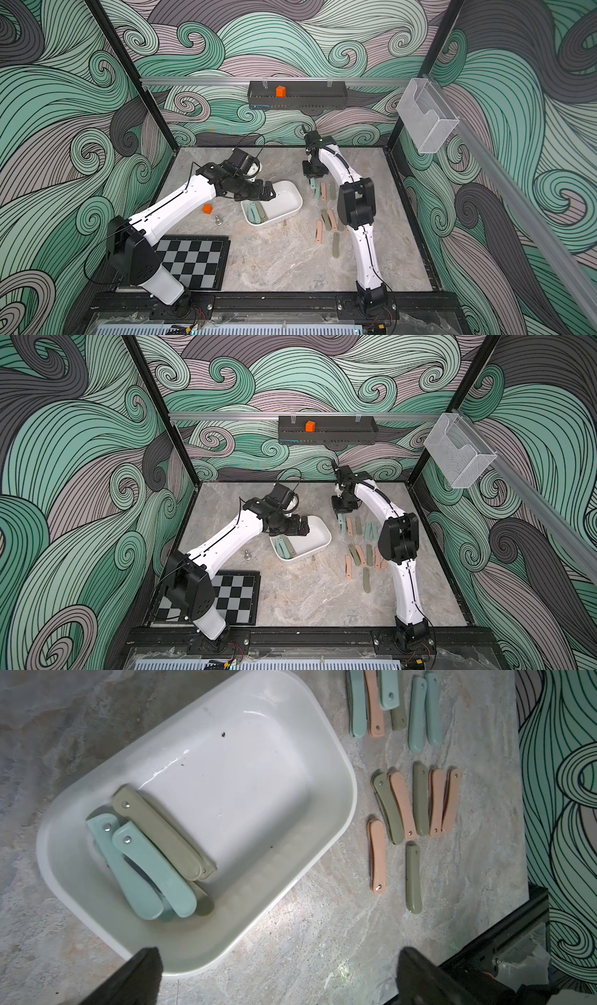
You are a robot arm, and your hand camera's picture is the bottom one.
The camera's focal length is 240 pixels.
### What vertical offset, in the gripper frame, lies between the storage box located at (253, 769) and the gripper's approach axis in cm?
Up 1.6 centimetres.

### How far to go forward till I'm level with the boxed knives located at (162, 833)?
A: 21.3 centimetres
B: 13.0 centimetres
B

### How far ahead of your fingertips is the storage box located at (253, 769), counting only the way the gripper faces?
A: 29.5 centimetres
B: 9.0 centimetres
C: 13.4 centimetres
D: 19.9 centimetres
D

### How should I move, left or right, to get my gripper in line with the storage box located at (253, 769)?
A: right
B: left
B

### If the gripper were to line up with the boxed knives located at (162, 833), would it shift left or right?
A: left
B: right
A

